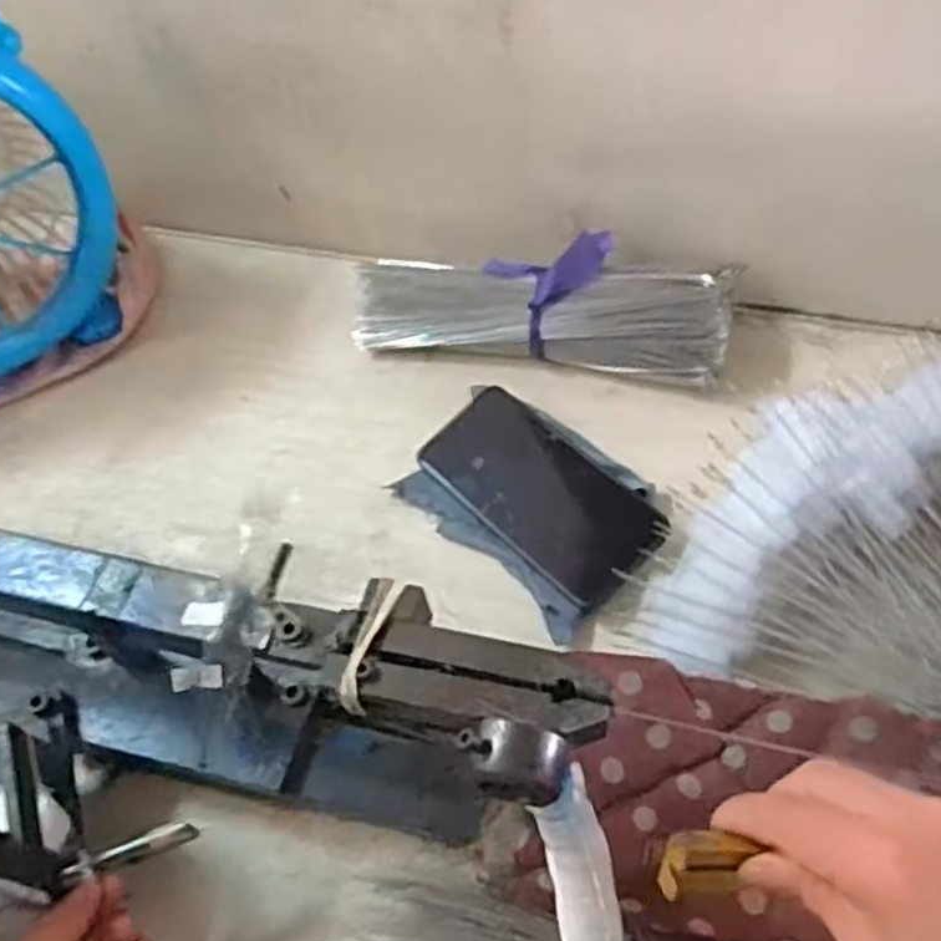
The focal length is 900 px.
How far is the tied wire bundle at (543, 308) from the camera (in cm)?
62.0
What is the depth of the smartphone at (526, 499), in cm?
56.4
